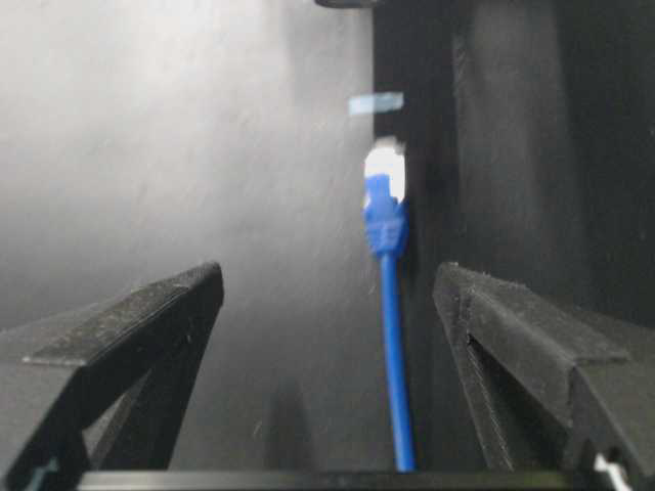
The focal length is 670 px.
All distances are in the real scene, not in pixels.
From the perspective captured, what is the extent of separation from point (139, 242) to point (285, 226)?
49 mm

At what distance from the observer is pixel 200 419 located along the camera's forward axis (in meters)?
0.204

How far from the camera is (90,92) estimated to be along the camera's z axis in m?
0.238

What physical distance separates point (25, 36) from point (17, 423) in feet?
0.695

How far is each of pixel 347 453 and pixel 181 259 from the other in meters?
0.080

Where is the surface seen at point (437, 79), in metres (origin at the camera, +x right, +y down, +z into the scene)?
(0.037, -0.057, 0.219)

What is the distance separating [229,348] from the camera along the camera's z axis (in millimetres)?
207

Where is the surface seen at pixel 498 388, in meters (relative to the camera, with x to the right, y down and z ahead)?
(0.035, 0.027, 0.135)

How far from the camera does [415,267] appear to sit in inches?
8.08

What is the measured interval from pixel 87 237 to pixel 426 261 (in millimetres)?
113

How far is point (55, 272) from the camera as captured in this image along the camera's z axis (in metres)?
0.223

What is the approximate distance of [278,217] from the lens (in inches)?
8.46

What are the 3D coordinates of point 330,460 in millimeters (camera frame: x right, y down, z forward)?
(2, 61, 196)

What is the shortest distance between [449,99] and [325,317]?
0.081 meters

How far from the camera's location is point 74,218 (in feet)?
0.743

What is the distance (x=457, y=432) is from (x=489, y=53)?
121 mm

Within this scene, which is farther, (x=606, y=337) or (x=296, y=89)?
(x=296, y=89)

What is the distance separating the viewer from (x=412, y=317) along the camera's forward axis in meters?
0.202

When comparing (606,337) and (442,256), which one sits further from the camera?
(442,256)

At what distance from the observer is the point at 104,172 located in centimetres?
22.9

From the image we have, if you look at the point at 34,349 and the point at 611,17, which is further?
the point at 611,17
